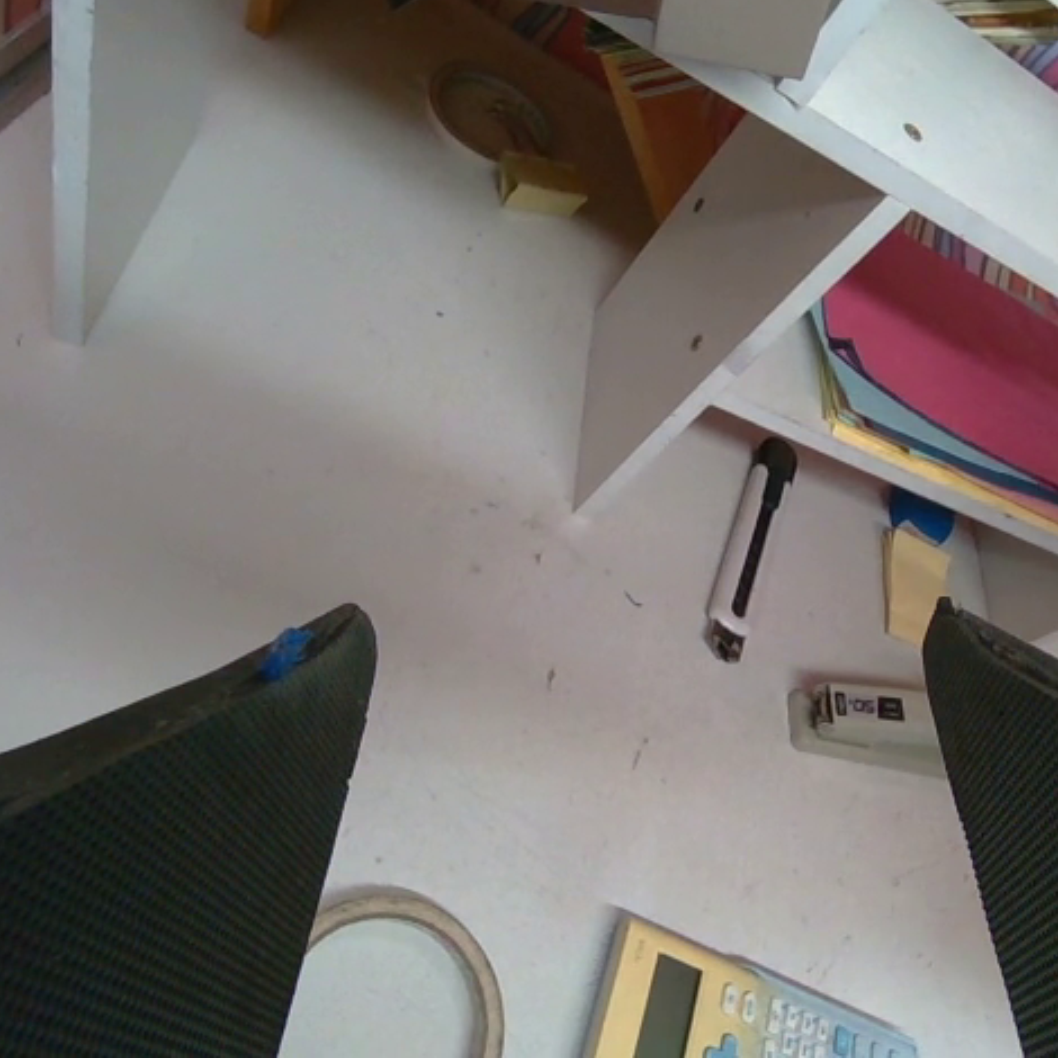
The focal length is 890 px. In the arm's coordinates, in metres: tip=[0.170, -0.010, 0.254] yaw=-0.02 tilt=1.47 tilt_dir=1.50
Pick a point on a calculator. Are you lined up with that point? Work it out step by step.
Calculator: at (680, 1000)
Spot straight below the gripper: (315, 876)
Gap right in the picture ~ 0.152 m
Gap up in the picture ~ -0.036 m
Picture right, in the arm's axes = (cos(yaw), sin(yaw)) = (cos(-0.02), sin(-0.02)) = (1.000, -0.020)
Picture up, in the arm's axes = (-sin(yaw), cos(yaw)) = (0.020, 1.000)
Move = gap right * picture right + gap up * picture up = 0.152 * (1.000, -0.020) + (-0.036) * (0.020, 1.000) = (0.151, -0.039) m
Target = tip + move = (0.170, -0.010) + (0.151, -0.039) = (0.321, -0.049) m
Distance to move = sqrt(0.151**2 + (-0.039)**2) = 0.156 m
Lined up (within 0.02 m)? 0.156 >= 0.02, so no
